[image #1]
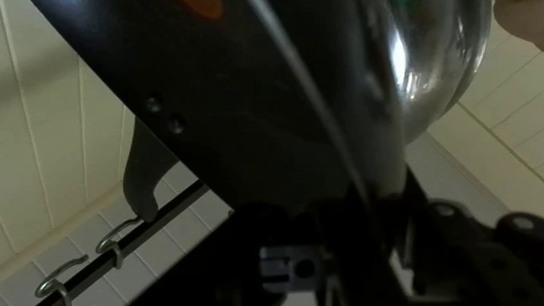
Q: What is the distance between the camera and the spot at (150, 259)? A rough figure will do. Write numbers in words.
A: Four feet.
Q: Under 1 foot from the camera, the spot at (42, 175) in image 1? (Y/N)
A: N.
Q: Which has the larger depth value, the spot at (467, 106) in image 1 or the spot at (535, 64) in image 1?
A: The spot at (467, 106) in image 1.
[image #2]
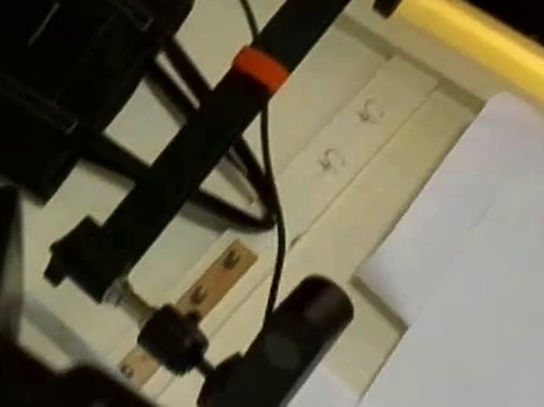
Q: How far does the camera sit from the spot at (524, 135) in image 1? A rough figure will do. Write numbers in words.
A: Four feet.
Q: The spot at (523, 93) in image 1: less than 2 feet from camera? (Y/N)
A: N.
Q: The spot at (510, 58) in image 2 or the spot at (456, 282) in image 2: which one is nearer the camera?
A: The spot at (456, 282) in image 2.
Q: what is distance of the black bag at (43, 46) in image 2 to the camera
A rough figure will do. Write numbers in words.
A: Five feet.
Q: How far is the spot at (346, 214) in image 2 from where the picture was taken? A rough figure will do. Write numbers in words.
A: Five feet.
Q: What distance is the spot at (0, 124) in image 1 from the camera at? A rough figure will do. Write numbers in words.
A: Two feet.
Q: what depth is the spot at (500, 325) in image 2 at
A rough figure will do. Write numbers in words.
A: Five feet.
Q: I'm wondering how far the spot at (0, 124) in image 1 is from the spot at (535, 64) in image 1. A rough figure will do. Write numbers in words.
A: Four feet.
